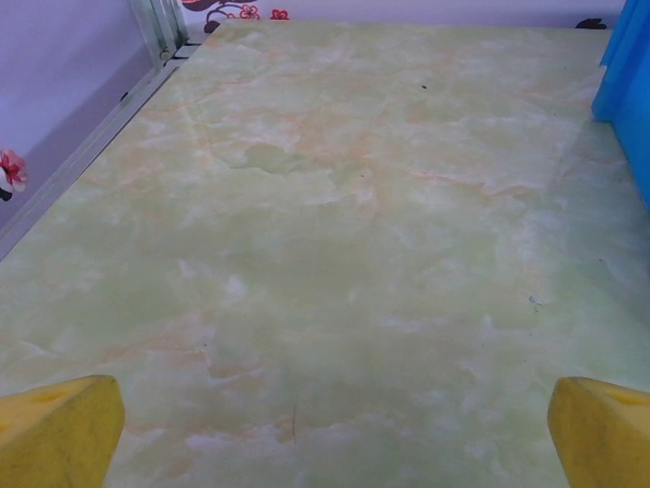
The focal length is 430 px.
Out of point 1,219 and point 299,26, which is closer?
point 1,219

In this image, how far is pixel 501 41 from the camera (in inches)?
14.02

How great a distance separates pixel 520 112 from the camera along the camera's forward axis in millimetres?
286

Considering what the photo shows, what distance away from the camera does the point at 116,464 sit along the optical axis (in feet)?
0.516

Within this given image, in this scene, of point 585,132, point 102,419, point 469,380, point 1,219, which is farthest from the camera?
point 1,219

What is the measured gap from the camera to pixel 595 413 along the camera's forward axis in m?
0.078

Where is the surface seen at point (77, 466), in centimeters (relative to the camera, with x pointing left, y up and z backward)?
(4.6, -4.2, -8.1)

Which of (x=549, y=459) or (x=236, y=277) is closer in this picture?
(x=549, y=459)

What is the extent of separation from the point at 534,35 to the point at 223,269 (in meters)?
0.333

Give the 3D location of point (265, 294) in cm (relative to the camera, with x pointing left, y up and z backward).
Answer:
(2.8, -2.4, -20.2)

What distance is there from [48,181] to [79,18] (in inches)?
5.47

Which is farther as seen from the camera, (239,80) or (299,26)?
(299,26)

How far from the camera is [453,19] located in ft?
1.282

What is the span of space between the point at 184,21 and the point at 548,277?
16.91 inches

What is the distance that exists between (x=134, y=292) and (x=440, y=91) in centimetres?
24.4

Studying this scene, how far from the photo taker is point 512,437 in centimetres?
15.4

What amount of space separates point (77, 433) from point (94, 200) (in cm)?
20.6

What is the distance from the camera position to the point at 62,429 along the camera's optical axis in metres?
0.077

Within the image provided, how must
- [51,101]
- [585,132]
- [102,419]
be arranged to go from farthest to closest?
[51,101]
[585,132]
[102,419]

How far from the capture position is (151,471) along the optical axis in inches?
6.10

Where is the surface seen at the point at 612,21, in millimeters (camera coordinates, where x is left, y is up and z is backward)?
(-249, 193, -363)

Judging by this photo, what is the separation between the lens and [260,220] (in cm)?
23.5

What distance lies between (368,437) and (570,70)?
0.309 meters
